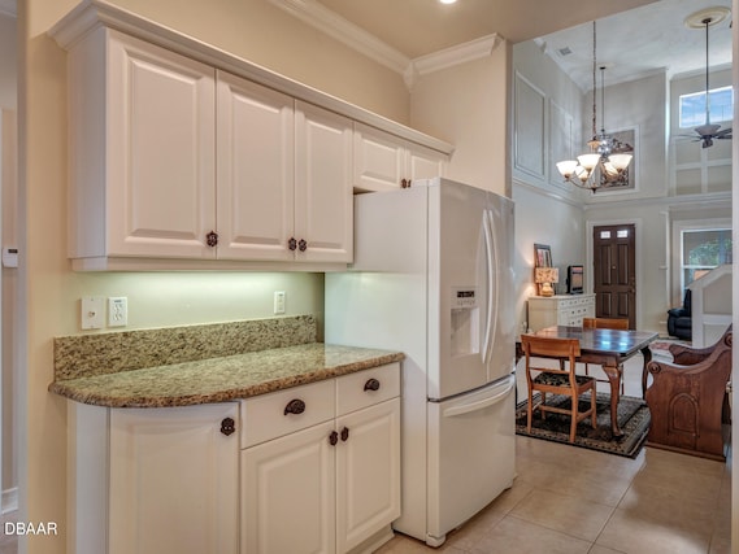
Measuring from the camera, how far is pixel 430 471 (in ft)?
7.50

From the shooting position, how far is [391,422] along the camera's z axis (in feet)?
7.58

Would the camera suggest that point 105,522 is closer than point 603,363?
Yes

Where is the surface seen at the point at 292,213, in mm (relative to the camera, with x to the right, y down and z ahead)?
(-354, -294, 2168)

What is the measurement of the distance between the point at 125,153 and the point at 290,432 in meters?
1.17

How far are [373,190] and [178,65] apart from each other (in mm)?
1185

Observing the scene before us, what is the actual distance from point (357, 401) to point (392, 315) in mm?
498

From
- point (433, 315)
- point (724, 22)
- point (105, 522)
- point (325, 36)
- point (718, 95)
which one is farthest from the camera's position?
point (718, 95)

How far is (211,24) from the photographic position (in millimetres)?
2235

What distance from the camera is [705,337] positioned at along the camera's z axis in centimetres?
645

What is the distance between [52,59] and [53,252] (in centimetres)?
72

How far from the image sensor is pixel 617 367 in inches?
141

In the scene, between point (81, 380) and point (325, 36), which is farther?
point (325, 36)

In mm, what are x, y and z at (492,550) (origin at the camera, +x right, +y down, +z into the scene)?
(592, 1317, 2262)

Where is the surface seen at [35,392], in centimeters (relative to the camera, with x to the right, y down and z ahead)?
(-119, 41, 168)

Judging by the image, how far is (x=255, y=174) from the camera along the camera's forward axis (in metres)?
2.00

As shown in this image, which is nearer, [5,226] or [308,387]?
[308,387]

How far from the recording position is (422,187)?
2.31 m

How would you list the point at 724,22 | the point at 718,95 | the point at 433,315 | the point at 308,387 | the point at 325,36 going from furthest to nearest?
the point at 718,95 → the point at 724,22 → the point at 325,36 → the point at 433,315 → the point at 308,387

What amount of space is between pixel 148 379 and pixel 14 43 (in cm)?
222

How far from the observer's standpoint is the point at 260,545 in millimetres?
1715

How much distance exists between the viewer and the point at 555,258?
8.30m

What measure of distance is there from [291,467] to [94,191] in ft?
4.08
